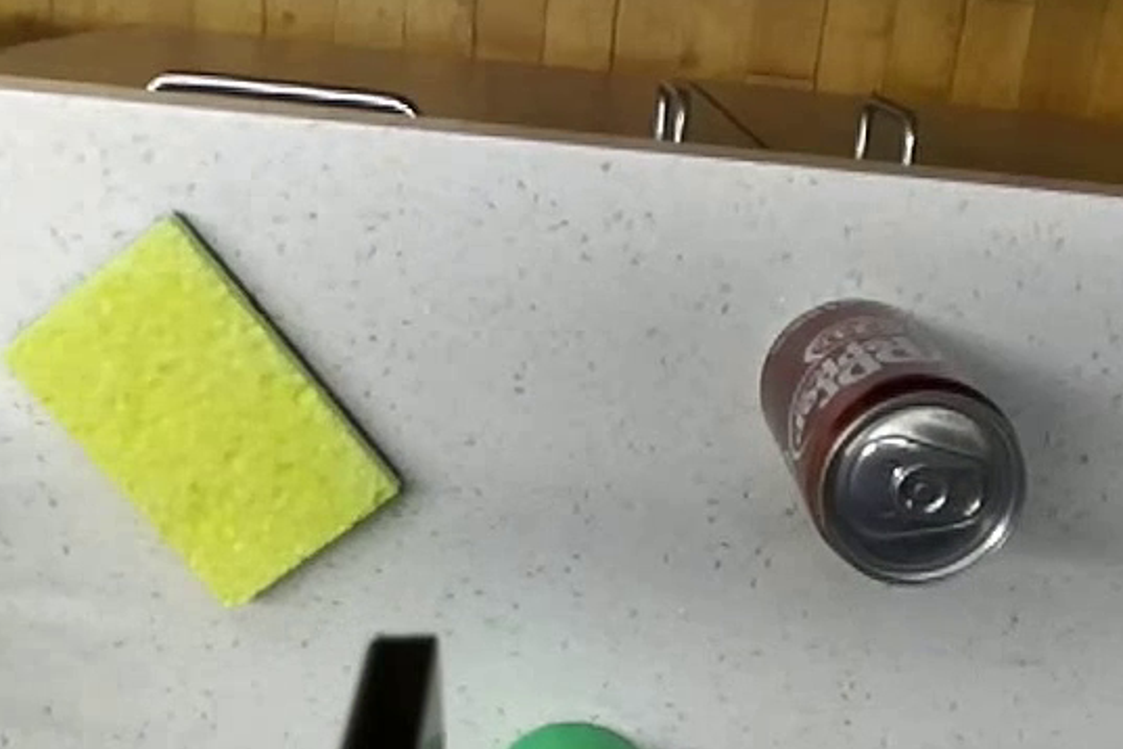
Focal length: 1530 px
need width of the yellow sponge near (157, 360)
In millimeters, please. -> 71 mm
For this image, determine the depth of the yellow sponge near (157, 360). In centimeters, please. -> 47.3 cm
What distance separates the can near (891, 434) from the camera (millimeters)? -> 388 mm
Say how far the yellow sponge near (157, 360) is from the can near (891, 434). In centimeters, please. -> 22.6 cm
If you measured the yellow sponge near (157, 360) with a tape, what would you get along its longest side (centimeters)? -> 10.9 cm
